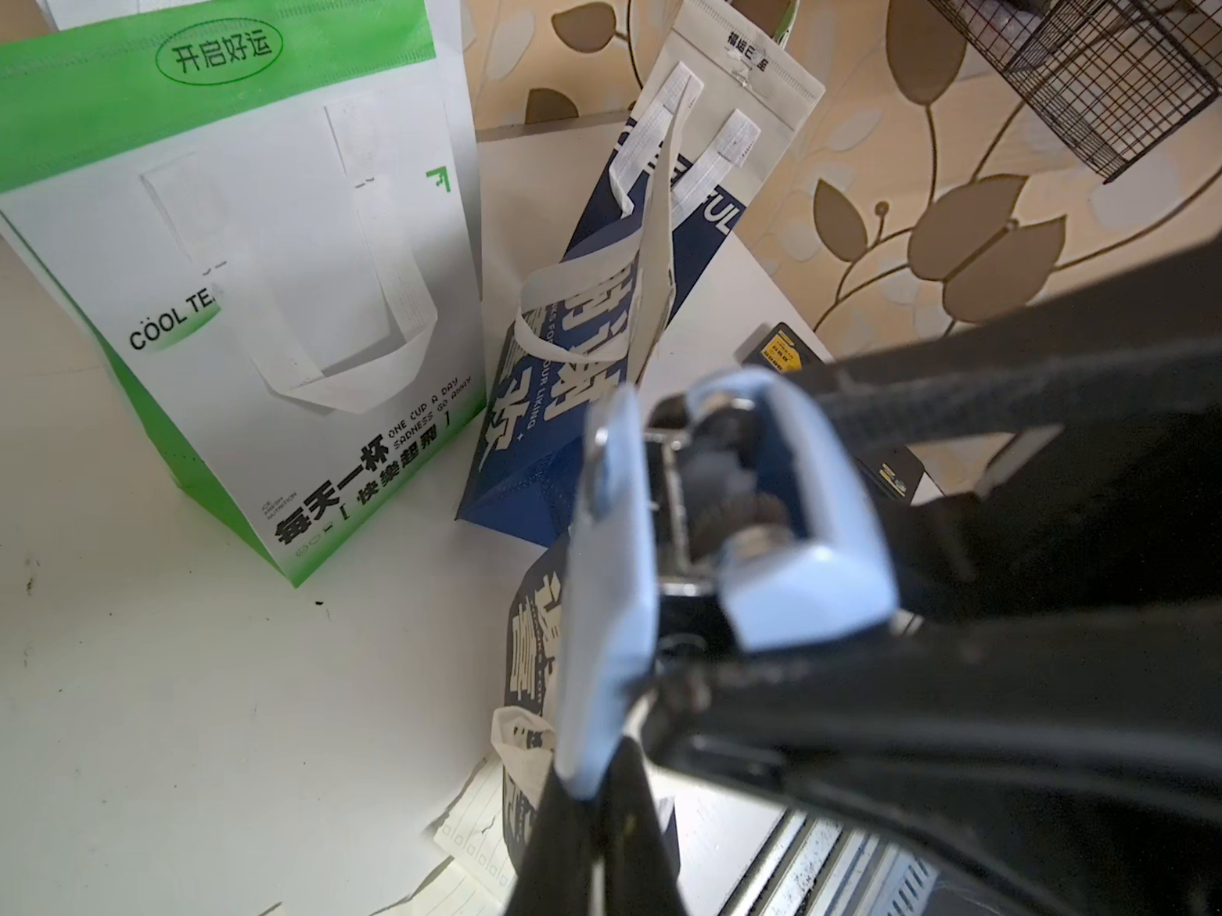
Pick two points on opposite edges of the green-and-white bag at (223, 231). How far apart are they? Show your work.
Real size: about 19.4 cm
Opposite edges: (92, 329), (439, 72)
Apparent size = sqrt((439 - 92)^2 + (329 - 72)^2) = 432 px
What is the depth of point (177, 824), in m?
0.29
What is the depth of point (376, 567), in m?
0.39
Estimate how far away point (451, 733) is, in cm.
36.0
